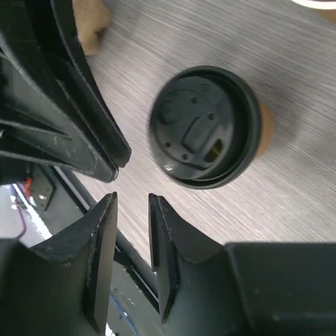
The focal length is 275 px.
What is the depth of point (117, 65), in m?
0.366
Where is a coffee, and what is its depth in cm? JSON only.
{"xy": [204, 126], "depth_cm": 18.3}
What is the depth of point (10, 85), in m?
0.149
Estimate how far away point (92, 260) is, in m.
0.074
